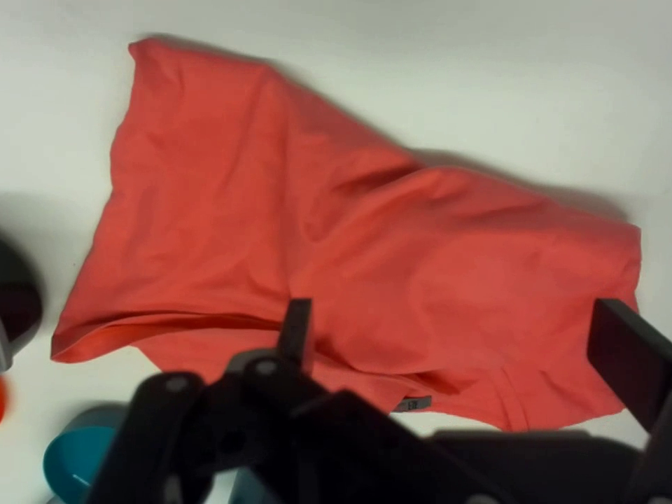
the surface at (547, 312) depth: 37 cm
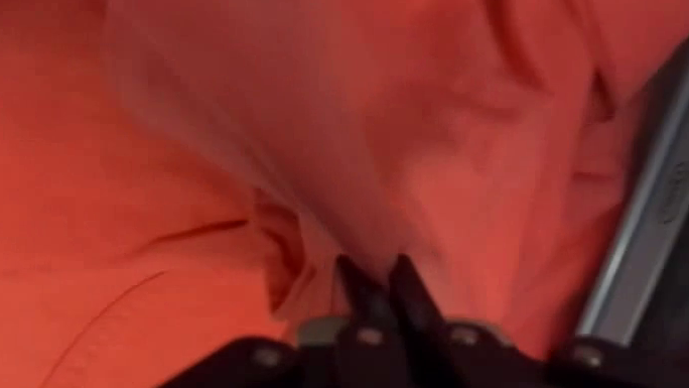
the surface at (674, 228) depth: 33 cm
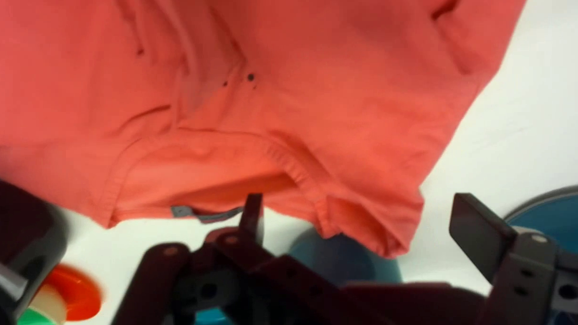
the sweatshirt seen at (352, 118) depth: 21 cm
